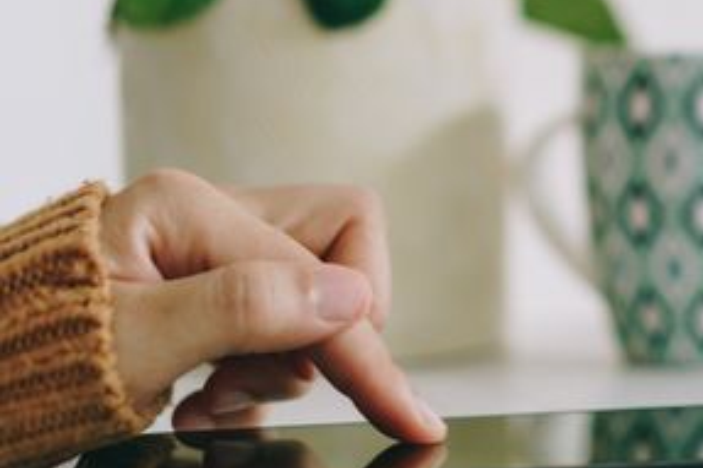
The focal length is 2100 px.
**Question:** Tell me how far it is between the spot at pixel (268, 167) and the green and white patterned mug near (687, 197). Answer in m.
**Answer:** 0.136

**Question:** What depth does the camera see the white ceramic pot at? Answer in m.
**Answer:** 0.682

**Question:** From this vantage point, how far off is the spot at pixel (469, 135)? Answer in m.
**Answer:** 0.714

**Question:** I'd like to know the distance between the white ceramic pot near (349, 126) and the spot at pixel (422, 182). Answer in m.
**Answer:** 0.033

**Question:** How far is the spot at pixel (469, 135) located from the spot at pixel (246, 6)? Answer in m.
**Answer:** 0.091

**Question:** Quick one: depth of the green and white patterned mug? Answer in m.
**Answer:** 0.687

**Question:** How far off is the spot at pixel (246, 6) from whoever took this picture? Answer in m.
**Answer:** 0.667

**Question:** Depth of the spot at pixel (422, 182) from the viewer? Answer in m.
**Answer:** 0.699

